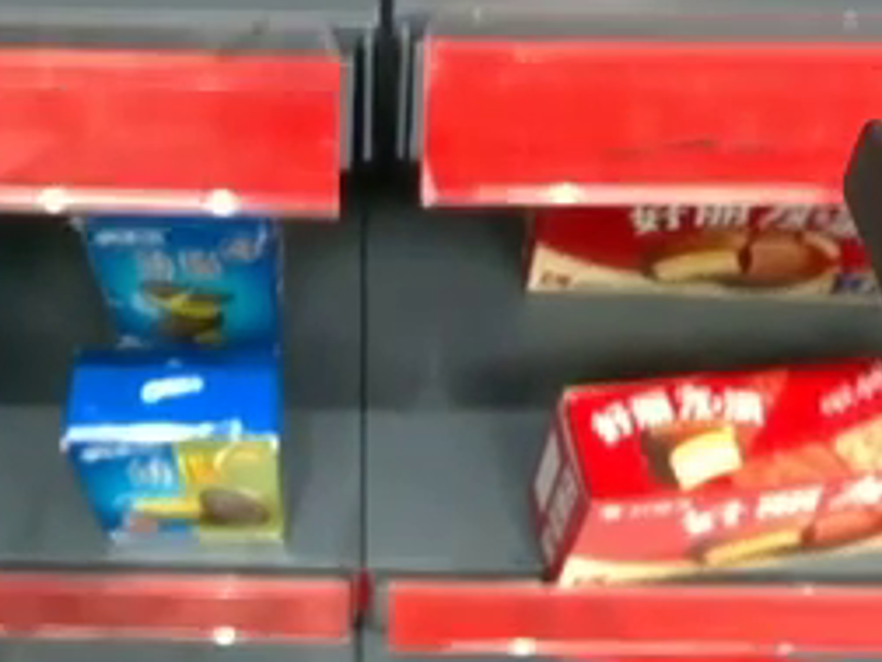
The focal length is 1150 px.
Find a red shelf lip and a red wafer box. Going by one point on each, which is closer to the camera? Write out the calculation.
Red shelf lip: at (117, 131), depth ≈ 28.1 cm
Red wafer box: at (708, 471), depth ≈ 53.3 cm
Compare the depths: 28.1 < 53.3
Closer to the camera: red shelf lip
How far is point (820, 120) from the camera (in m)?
0.28
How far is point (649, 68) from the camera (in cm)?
27.0
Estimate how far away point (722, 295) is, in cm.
70.4
